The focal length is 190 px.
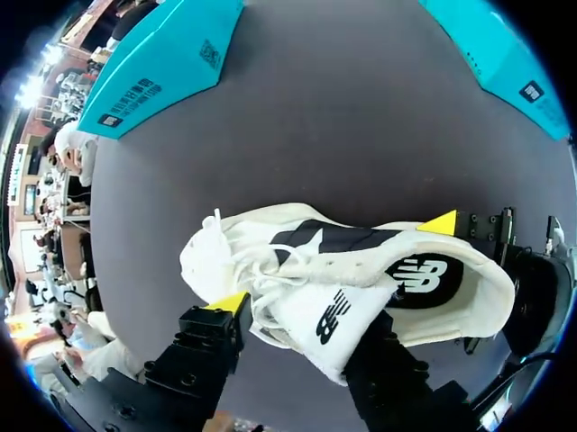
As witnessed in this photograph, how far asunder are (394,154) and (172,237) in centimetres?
30.4

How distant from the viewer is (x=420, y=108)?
0.15 metres

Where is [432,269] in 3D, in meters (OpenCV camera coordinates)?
(0.124, 0.042, 0.125)

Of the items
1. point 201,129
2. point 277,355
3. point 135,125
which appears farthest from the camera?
point 135,125

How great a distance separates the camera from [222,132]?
217mm

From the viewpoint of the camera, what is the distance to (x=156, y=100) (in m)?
0.22

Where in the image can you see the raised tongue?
(335, 310)

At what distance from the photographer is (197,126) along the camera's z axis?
0.23 metres

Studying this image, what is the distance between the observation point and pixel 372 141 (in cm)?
17.0

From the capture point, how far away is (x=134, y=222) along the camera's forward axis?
0.912 ft

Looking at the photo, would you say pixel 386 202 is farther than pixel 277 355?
No

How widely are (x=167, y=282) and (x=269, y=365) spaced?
0.20 meters

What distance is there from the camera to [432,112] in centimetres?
14.6

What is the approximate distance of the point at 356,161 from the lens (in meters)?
0.18

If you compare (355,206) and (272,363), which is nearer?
(355,206)

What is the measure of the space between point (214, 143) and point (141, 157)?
18.9cm

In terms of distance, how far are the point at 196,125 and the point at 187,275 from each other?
8.07 inches

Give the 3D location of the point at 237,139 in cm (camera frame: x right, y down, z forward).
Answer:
(-6.0, -9.7, 21.1)
